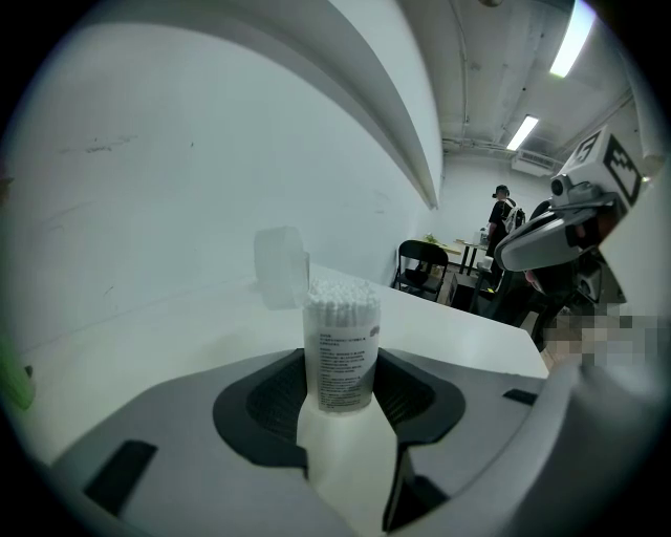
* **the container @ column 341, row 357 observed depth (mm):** 71
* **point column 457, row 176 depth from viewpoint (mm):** 3067
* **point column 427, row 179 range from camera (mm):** 1535
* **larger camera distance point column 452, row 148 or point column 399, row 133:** point column 452, row 148
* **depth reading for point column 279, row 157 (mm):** 332
